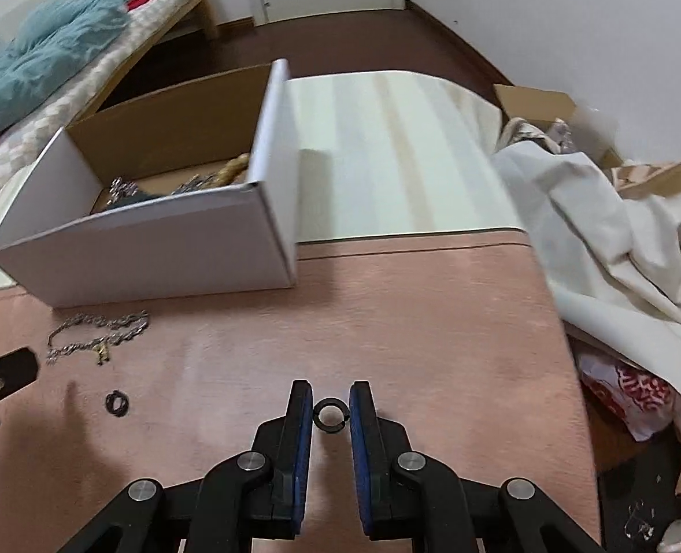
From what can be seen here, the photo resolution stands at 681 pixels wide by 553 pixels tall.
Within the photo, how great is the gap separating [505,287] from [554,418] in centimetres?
7.1

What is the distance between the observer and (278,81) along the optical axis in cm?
16.8

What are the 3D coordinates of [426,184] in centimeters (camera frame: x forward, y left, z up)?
(21.6, -5.4, 5.8)

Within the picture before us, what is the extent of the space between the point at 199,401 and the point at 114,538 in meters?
0.105

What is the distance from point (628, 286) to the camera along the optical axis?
42.8 centimetres

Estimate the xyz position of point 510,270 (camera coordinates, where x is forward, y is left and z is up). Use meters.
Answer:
(0.176, -0.091, 0.004)

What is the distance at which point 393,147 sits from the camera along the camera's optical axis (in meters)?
0.239

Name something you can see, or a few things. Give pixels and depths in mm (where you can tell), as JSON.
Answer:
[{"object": "small dark metal ring", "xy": [331, 415]}, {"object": "white cardboard box", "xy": [148, 249], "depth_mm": 145}, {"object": "pink suede-like table cover", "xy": [419, 325], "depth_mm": 164}]

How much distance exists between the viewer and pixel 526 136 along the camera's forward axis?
0.617 metres

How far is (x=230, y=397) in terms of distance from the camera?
0.151m

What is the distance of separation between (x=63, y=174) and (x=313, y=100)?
0.215m

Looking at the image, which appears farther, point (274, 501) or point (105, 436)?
point (105, 436)

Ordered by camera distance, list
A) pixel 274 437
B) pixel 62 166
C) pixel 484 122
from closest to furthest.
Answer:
1. pixel 274 437
2. pixel 62 166
3. pixel 484 122

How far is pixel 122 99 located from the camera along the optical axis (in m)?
1.414

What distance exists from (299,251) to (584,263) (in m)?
0.503

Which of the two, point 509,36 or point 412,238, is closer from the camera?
point 412,238

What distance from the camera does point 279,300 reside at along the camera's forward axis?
0.177 meters

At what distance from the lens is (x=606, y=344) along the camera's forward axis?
427 mm
